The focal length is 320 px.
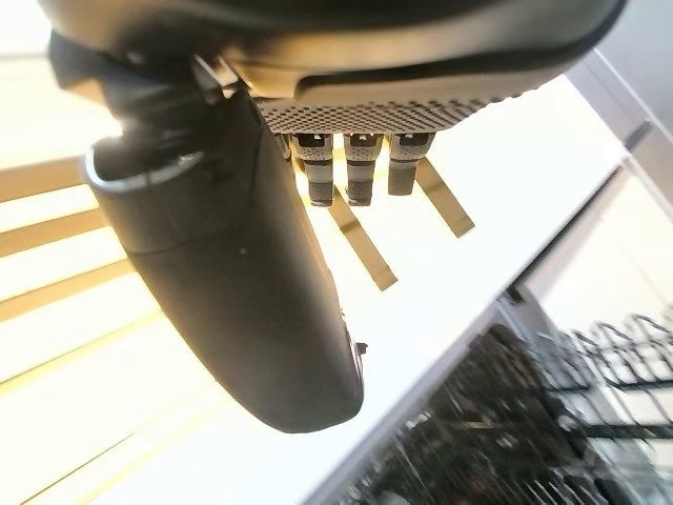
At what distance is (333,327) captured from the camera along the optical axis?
0.075m

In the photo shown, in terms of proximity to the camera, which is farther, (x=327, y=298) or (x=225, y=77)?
(x=327, y=298)

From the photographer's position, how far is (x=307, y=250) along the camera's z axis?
0.064 m

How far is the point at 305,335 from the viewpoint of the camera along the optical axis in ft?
0.226

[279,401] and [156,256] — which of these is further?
[279,401]

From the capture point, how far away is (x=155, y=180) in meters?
0.046

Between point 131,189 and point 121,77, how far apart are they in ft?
0.048

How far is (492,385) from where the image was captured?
438 millimetres

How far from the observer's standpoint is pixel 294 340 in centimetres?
6.8

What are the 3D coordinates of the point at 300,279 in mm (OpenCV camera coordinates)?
(-7, 3, 63)

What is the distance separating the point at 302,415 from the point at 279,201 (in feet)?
0.193

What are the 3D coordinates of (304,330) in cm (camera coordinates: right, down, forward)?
(-0.7, 1.5, 6.8)

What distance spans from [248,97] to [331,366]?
0.060m

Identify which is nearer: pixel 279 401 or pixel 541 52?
pixel 541 52

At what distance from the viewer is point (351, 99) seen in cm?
5.9

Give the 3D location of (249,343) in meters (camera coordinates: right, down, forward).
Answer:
(-0.018, 0.017, 0.066)

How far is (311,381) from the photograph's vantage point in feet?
0.255

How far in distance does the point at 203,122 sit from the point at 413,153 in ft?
0.340

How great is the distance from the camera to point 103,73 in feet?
0.137

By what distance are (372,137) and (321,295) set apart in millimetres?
87
